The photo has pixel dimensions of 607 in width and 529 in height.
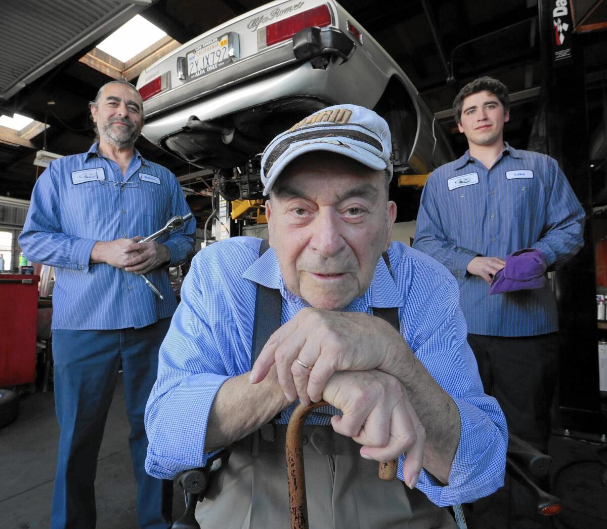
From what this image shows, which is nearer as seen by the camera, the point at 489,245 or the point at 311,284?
the point at 311,284

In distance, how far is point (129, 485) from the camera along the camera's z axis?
1915mm

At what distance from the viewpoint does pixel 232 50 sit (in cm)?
199

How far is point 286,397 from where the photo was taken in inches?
26.6

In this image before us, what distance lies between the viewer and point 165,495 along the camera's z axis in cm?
147

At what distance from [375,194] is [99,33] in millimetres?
2981

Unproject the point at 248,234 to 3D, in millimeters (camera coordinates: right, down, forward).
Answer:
(-500, -274, 3160)

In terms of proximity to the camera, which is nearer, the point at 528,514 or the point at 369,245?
the point at 369,245

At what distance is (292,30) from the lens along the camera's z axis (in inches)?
72.9

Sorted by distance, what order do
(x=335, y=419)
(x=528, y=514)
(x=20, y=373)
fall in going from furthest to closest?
(x=20, y=373) → (x=528, y=514) → (x=335, y=419)

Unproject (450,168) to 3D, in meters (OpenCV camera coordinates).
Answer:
(0.73, -0.48, 1.75)

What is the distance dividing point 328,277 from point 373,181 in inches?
9.1

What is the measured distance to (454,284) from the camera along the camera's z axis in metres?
0.93

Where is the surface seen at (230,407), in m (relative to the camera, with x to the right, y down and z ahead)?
(-0.14, 0.28, 0.69)

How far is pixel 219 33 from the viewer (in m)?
2.08

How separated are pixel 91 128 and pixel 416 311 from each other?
6199mm

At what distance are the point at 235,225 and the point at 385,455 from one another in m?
2.74

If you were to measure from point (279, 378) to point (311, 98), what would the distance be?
1.80 metres

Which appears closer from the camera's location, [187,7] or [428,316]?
[428,316]

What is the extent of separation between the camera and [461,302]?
161 centimetres

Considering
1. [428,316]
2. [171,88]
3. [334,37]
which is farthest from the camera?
[171,88]

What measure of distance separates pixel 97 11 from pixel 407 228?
3.44m

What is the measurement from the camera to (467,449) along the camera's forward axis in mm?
691
